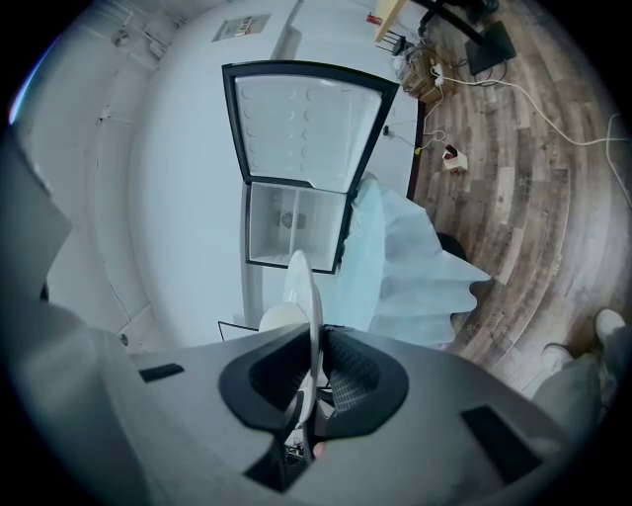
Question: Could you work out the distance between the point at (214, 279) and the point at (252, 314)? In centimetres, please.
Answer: 56.4 cm.

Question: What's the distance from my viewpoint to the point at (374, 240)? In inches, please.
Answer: 16.0 in.

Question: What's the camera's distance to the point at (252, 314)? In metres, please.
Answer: 1.502 m.

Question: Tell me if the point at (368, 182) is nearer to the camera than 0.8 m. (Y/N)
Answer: Y.

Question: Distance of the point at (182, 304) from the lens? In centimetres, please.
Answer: 138.1 cm.

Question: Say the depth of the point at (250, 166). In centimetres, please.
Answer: 47.9 cm.

